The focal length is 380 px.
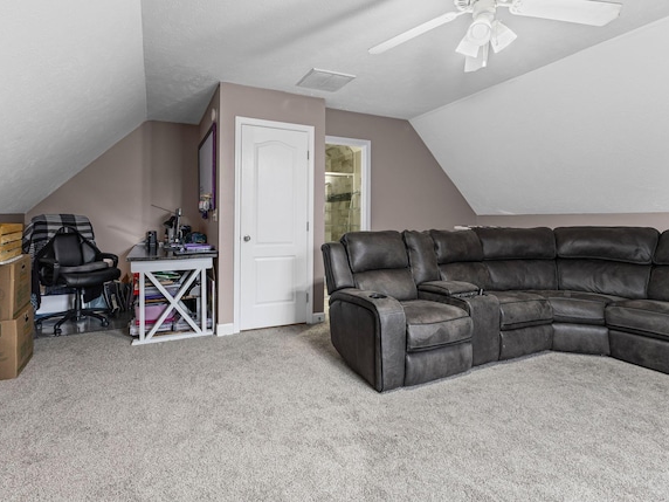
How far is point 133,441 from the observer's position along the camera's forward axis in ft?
6.20

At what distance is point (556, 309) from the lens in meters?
3.20

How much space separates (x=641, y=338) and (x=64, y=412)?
398 centimetres

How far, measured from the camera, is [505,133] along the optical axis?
4.27 m

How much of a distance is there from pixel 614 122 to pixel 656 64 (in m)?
0.63

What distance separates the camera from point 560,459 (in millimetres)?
1741

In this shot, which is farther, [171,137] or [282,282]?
[171,137]

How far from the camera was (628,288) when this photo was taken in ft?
11.0

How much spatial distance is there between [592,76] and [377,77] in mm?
1865

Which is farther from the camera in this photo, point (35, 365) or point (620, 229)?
point (620, 229)

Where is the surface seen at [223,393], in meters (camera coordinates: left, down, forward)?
(0.71, 0.92, 2.43)

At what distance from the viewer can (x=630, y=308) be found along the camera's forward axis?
2958 mm

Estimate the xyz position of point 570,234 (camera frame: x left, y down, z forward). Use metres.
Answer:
(-2.42, -0.17, 3.83)

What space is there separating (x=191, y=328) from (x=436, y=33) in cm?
338

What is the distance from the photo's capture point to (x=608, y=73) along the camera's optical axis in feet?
10.2

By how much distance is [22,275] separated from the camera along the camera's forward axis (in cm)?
284

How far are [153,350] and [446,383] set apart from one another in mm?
2421

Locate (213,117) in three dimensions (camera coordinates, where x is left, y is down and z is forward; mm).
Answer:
(1266, -1395, 3939)

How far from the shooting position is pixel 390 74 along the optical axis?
11.6 ft

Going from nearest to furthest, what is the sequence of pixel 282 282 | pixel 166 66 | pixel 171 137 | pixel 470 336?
1. pixel 470 336
2. pixel 166 66
3. pixel 282 282
4. pixel 171 137

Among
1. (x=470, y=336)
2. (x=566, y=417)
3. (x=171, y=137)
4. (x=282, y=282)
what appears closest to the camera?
(x=566, y=417)

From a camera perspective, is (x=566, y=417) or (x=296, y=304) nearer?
(x=566, y=417)

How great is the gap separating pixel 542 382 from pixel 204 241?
3.63 m
